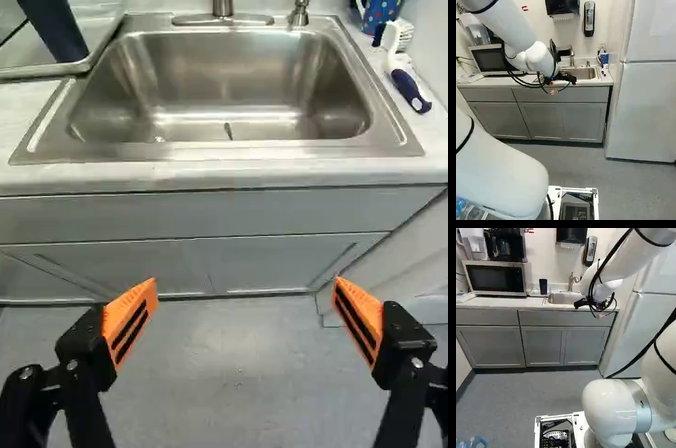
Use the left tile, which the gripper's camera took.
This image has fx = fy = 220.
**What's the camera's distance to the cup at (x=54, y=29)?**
Approx. 436 millimetres.

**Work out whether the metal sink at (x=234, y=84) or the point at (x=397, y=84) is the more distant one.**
The metal sink at (x=234, y=84).

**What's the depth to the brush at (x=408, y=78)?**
Approx. 379 millimetres.

